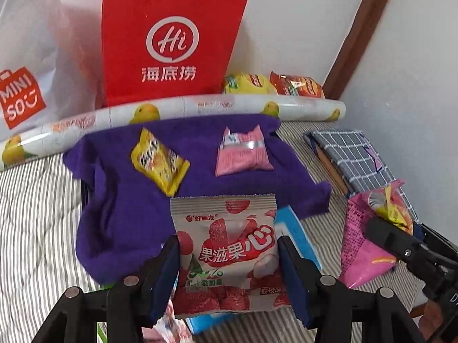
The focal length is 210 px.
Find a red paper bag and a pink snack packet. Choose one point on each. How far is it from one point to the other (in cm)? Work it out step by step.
Red paper bag: at (171, 37), depth ≈ 25.9 cm
Pink snack packet: at (242, 153), depth ≈ 31.8 cm
Gap in the image plane ≈ 21.4 cm
Depth gap = 31.8 - 25.9 = 5.9 cm
Distance = √(gap in the image plane² + depth gap²) = √(21.4² + 5.9²) = 22.2 cm
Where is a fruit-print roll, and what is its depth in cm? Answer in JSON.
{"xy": [171, 109], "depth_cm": 31.8}
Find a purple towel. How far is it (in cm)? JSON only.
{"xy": [123, 219], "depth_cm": 23.9}
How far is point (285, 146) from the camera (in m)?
0.36
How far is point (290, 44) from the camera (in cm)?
47.7
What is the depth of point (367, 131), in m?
0.59
